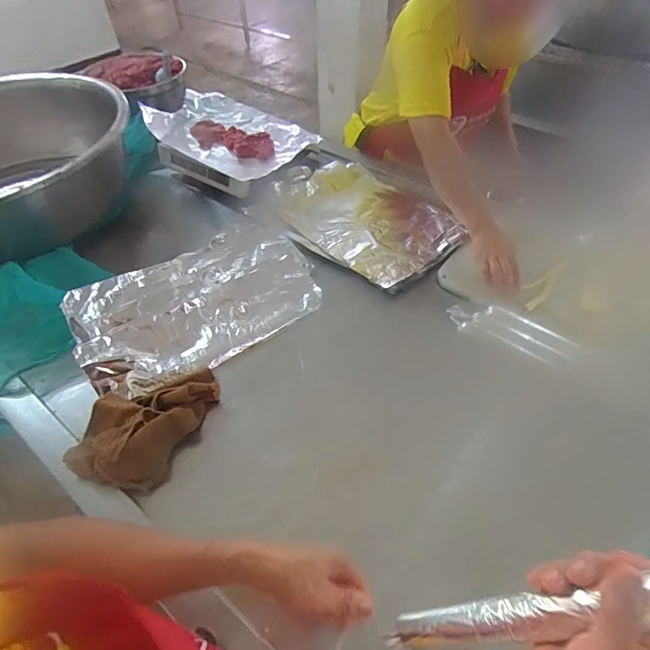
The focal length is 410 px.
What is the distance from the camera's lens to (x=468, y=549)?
71.4cm

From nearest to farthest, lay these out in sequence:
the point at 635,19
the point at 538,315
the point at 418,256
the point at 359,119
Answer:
the point at 538,315, the point at 418,256, the point at 359,119, the point at 635,19

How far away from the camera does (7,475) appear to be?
1.392 metres

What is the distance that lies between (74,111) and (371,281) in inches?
35.36

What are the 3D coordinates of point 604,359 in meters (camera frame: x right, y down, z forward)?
(0.486, 0.060, 0.718)

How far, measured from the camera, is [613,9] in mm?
1446

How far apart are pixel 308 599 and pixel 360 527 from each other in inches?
13.13

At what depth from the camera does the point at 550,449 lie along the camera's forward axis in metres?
0.705

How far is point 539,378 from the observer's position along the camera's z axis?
72.6 centimetres

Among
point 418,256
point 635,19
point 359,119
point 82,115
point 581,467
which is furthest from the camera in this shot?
point 635,19

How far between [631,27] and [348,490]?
6.026 ft

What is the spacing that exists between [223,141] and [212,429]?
0.749 meters

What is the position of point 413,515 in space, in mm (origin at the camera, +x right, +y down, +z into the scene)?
(157, 340, 737)

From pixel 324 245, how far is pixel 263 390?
373mm

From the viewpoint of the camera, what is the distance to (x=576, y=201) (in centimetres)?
175.5

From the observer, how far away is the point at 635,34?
145.4cm

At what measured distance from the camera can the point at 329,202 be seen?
1043 mm

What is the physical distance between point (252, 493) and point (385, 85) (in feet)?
3.363

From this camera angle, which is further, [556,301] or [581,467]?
[556,301]

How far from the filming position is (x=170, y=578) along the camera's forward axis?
0.403 m

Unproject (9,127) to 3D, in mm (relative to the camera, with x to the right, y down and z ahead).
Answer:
(-803, -501, 1050)

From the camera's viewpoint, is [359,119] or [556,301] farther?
[359,119]

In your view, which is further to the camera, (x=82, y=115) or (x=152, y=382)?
(x=82, y=115)
